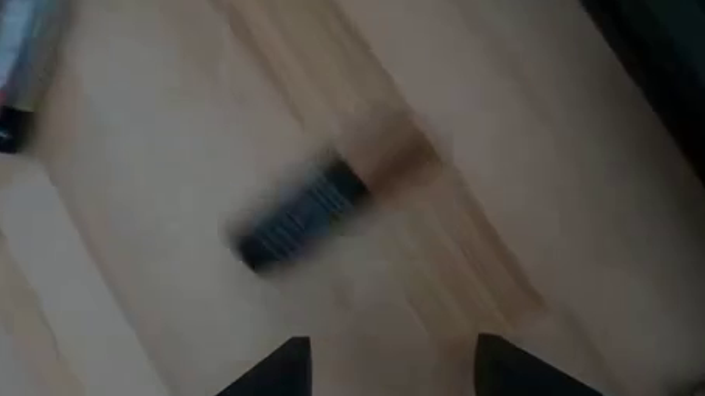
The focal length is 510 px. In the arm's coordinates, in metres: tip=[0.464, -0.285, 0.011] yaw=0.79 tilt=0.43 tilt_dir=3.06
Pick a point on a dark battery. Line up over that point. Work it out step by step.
Dark battery: pixel (297, 216)
Going straight down, the gripper lands at: (389, 347)
Error right in the picture ≈ -0.022 m
Error up in the picture ≈ 0.031 m
Picture right, in the arm's axes = (cos(yaw), sin(yaw)) = (cos(0.79), sin(0.79)) = (0.704, 0.710)
Picture up, in the arm's axes = (-sin(yaw), cos(yaw)) = (-0.710, 0.704)
Move = error right * picture right + error up * picture up = -0.022 * (0.704, 0.710) + 0.031 * (-0.710, 0.704) = (-0.037, 0.006) m
Target = tip + move = (0.464, -0.285) + (-0.037, 0.006) = (0.427, -0.279) m
Distance to move = sqrt((-0.037)^2 + 0.006^2) = 0.037 m
Lined up before moving (within 0.02 m)? 0.037 >= 0.02, so no
